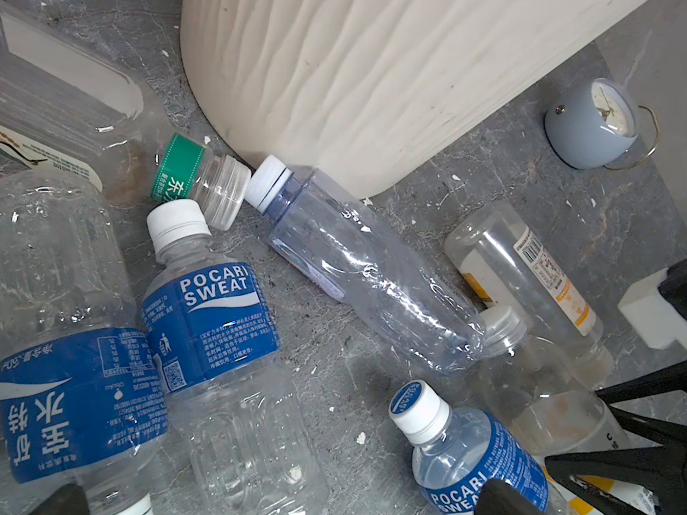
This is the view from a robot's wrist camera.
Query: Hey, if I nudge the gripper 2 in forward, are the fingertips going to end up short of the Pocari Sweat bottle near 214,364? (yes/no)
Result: Yes
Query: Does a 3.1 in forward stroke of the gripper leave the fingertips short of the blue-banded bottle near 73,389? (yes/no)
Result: No
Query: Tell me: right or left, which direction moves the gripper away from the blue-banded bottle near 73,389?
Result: Right
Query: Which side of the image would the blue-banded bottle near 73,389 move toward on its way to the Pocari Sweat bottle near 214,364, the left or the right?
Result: Right
